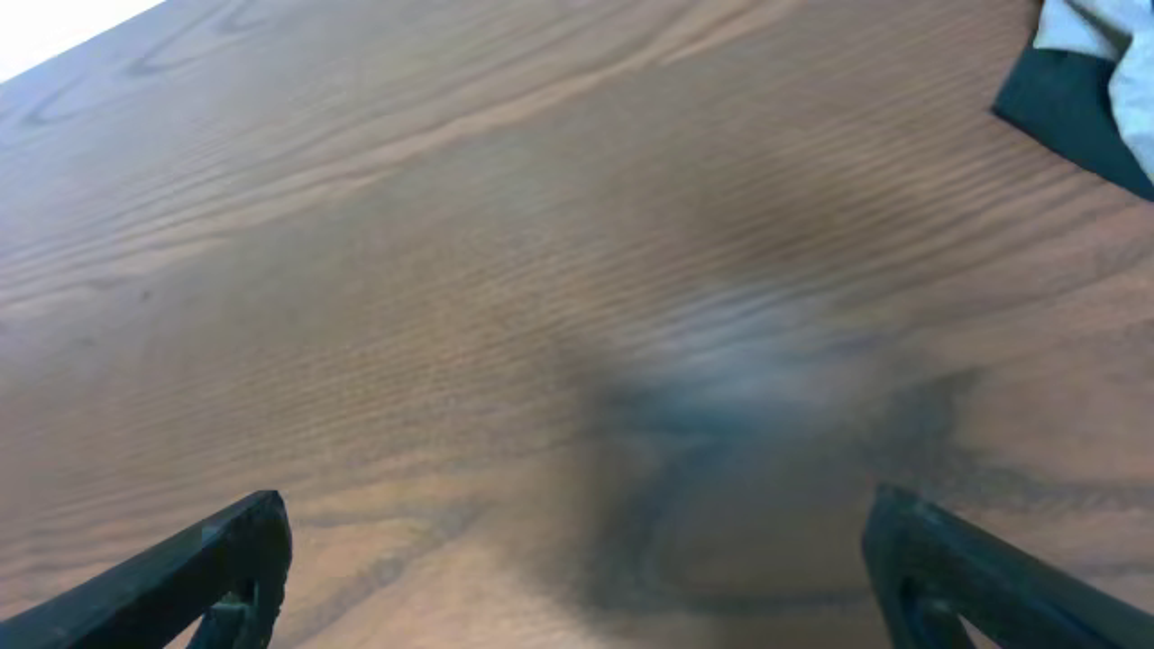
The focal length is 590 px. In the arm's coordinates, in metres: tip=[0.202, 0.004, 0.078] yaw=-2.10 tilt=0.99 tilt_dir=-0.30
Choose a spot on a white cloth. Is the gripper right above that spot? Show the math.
White cloth: at (1104, 35)
Going straight down, the gripper lands at: (672, 591)
Error right in the image: about 0.160 m
Error up in the image: about 0.166 m
Image right, in the arm's axes = (cos(yaw), sin(yaw)) = (cos(-2.10), sin(-2.10)) = (-0.505, -0.863)
Image up, in the arm's axes = (-sin(yaw), cos(yaw)) = (0.863, -0.505)
Move = error right * image right + error up * image up = 0.160 * (-0.505, -0.863) + 0.166 * (0.863, -0.505) = (0.062, -0.222) m
New position = tip + move = (0.202, 0.004) + (0.062, -0.222) = (0.264, -0.218) m
Length of the move = sqrt(0.062^2 + (-0.222)^2) = 0.230 m
Lined up (within 0.02 m)? 0.230 >= 0.02, so no
